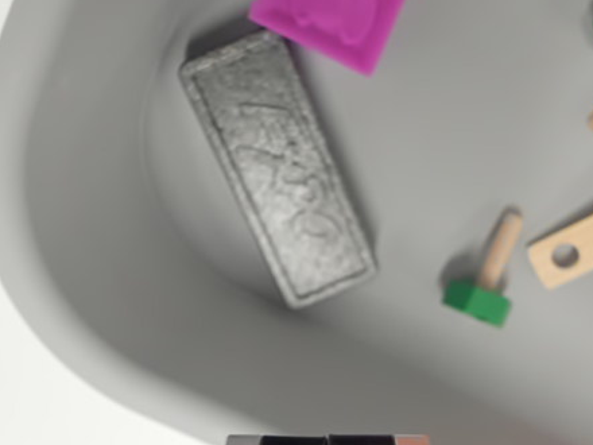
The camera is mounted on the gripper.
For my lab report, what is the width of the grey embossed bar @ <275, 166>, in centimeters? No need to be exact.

That'd be about 5 cm.

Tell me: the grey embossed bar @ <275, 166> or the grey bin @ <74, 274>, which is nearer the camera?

The grey bin is nearer the lens.

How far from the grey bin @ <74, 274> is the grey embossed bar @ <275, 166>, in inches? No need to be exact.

My estimate is 4 in.

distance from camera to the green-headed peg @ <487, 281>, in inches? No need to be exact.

I'd say 14 in.

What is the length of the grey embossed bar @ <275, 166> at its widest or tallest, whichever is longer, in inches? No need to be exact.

My estimate is 5 in.

